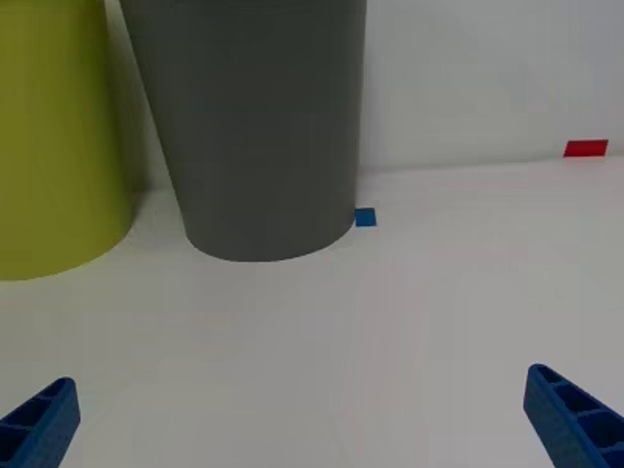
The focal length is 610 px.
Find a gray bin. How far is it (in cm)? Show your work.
Pixel: (254, 96)
Edges: (155, 117), (359, 97)
Size in the image = √((359 - 155)² + (117 - 97)²) = 205 px
Real size ≈ 16.7 cm
Distance = focal length × real size / size in the image = 610 × 16.7 / 205 = 49.7 cm
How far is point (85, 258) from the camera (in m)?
0.576
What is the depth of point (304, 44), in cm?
43.7
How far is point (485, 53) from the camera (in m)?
0.596
